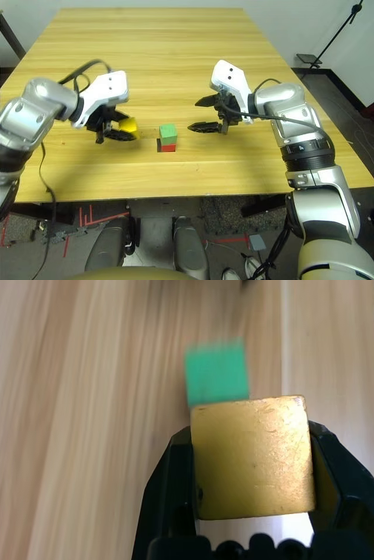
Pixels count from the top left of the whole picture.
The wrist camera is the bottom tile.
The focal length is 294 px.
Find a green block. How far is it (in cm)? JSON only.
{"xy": [218, 375], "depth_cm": 19.3}
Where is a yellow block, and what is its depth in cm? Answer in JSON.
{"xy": [255, 456], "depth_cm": 9.9}
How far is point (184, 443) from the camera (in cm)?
10.6
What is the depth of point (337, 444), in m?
0.097
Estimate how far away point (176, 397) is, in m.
0.274
